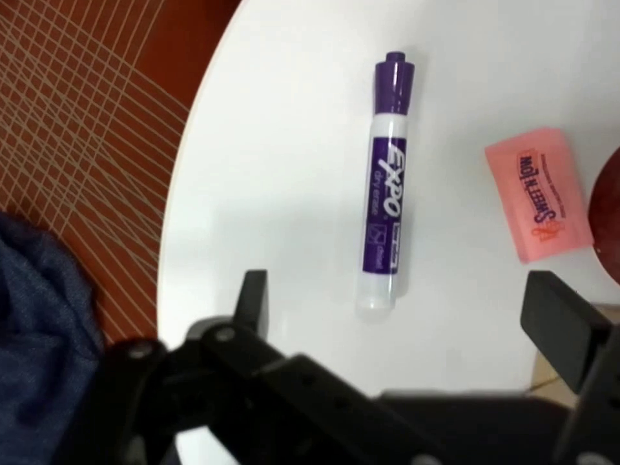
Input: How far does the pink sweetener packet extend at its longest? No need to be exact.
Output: About 6 centimeters.
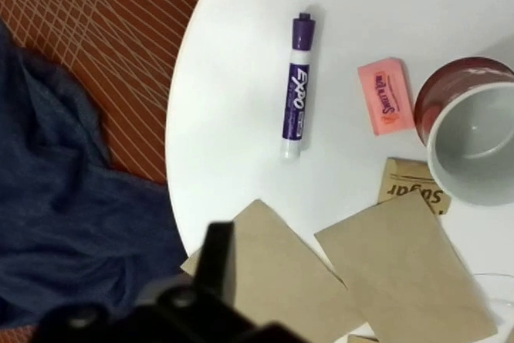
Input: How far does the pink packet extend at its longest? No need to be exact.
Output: About 6 centimeters.
